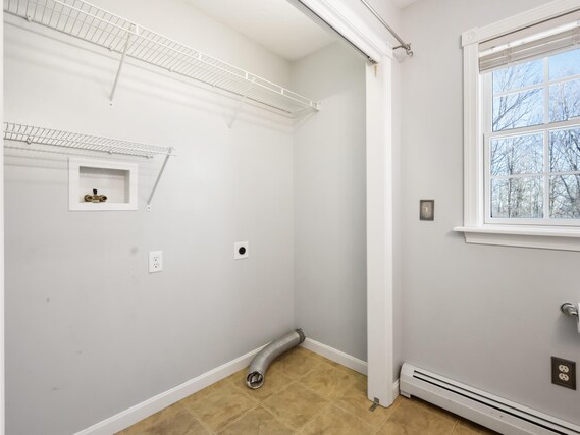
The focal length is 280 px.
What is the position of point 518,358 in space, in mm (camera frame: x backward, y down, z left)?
(-1398, 748, -1217)

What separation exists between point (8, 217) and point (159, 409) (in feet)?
4.27

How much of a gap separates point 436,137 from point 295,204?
1.24 metres

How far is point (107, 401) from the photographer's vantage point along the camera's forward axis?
5.00ft

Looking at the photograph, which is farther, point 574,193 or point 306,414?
point 306,414

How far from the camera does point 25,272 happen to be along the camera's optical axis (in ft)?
4.28

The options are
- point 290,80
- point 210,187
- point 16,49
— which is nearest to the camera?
point 16,49

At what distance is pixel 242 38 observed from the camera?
2074mm

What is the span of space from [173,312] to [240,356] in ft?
2.18

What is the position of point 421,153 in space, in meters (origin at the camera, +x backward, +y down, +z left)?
(-1.70, -0.41, -0.84)

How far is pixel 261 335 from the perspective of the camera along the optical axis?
2.25 m

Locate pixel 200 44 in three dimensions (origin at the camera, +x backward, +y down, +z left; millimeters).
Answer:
(-1836, -1132, 579)

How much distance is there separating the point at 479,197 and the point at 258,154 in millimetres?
1549

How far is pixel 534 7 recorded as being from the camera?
1.31 metres

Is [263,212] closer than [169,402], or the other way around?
[169,402]

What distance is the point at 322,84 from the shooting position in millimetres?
2232

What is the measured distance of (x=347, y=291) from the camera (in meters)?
2.13

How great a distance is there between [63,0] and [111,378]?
1901mm

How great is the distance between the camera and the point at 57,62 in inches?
53.7

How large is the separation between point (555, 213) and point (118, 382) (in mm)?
2517

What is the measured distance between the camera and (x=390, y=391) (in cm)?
166

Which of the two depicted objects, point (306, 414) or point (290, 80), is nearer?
point (306, 414)

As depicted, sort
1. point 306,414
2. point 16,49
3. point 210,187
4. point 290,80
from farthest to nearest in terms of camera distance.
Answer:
point 290,80
point 210,187
point 306,414
point 16,49
